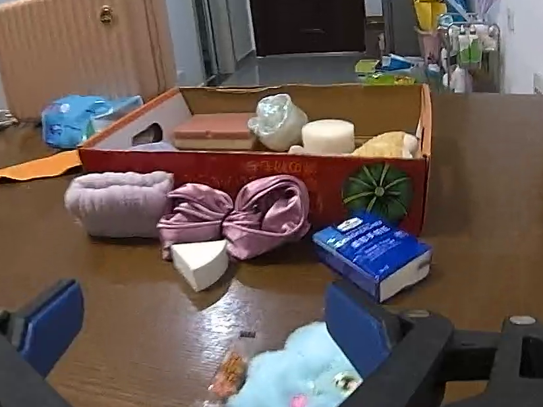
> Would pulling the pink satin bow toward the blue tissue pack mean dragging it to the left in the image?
no
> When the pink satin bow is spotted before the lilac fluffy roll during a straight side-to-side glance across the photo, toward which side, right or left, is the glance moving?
left
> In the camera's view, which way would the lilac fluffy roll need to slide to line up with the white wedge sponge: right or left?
right
